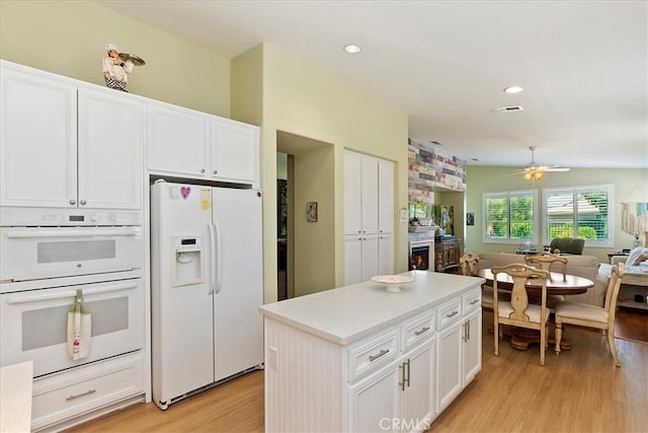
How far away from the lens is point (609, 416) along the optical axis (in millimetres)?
2344

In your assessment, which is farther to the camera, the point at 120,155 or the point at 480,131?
the point at 480,131

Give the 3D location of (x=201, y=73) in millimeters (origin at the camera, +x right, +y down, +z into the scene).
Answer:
(-1165, -1363, 3266)

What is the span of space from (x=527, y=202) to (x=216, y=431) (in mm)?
9658

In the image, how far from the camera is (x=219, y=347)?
108 inches

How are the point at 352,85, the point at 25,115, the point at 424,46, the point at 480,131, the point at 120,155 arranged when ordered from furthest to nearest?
the point at 480,131, the point at 352,85, the point at 424,46, the point at 120,155, the point at 25,115

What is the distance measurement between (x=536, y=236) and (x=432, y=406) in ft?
28.4

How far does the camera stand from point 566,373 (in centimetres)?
301

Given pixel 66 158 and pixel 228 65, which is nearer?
pixel 66 158

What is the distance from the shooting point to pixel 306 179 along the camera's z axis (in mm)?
4090

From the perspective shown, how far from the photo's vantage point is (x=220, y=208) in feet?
9.00

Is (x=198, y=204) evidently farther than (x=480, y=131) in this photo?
No

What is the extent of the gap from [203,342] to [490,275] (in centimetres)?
315

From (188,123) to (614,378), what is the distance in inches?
161

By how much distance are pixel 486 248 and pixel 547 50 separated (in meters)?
7.92

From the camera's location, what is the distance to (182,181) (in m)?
2.84

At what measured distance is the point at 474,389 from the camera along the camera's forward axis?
8.83ft

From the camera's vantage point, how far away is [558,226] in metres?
8.90

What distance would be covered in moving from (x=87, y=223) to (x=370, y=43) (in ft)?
8.49

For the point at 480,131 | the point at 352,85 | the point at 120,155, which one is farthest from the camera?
the point at 480,131

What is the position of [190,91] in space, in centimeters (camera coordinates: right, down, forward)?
(-124, -116, 320)

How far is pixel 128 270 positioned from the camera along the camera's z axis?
2.39m

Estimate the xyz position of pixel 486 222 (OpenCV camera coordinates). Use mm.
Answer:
(4750, 178, 10000)
